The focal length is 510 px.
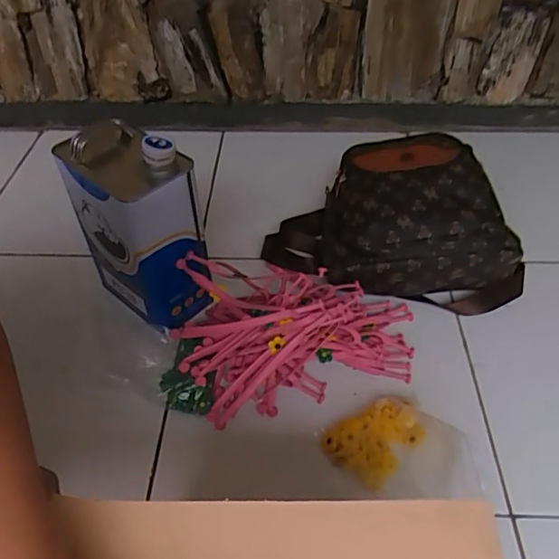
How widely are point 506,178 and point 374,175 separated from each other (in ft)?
2.004

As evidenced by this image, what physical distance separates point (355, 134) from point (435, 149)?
34.4 cm

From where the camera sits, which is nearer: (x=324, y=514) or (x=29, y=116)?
(x=324, y=514)

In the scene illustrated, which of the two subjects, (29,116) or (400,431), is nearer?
(400,431)

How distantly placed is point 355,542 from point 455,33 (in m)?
0.874

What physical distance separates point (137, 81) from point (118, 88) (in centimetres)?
4.6

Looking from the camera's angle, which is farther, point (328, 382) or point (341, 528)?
point (328, 382)

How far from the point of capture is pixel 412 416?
597 mm

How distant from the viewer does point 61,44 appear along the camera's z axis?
95.6 centimetres

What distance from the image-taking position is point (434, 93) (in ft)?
3.291

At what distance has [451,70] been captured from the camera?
3.154 feet

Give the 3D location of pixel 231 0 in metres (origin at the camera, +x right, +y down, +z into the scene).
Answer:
(-0.086, -0.496, 0.903)

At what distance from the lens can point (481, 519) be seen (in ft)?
1.003

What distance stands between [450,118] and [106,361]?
2.709 ft

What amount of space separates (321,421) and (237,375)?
12.1cm

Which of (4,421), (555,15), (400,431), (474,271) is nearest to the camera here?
(4,421)

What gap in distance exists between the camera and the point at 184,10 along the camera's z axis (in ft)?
2.959

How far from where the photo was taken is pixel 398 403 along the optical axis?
602 mm

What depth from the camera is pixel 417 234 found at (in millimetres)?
665

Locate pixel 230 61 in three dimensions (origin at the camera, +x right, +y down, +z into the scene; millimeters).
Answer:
(-93, -410, 958)

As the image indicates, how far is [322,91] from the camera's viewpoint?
3.310ft

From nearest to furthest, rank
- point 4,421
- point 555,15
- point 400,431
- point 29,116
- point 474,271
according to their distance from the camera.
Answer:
point 4,421
point 400,431
point 474,271
point 555,15
point 29,116

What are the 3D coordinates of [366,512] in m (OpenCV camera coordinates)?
(0.055, 0.146, 0.319)
